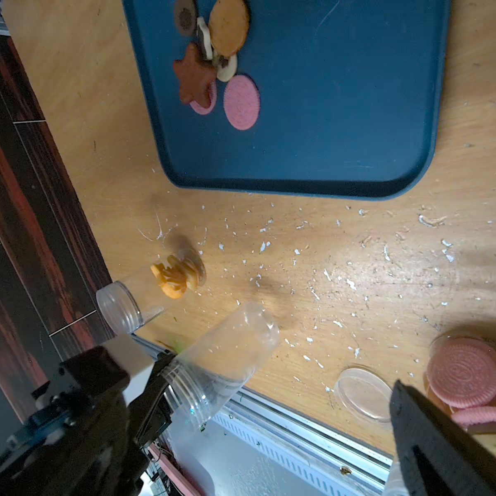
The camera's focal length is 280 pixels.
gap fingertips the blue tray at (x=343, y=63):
20.7 cm
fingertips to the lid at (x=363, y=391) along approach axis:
14.0 cm
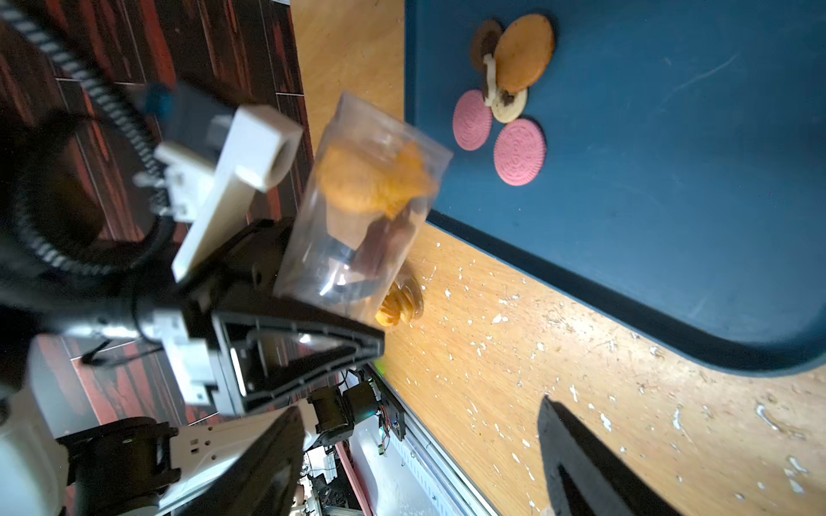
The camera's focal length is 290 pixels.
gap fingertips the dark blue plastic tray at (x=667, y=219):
15.4 cm
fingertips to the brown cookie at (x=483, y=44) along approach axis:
19.5 cm
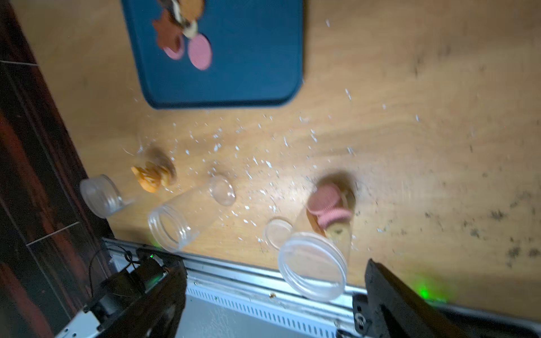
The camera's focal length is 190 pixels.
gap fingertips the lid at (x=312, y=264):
8.6 cm
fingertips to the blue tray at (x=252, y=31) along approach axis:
22.9 cm
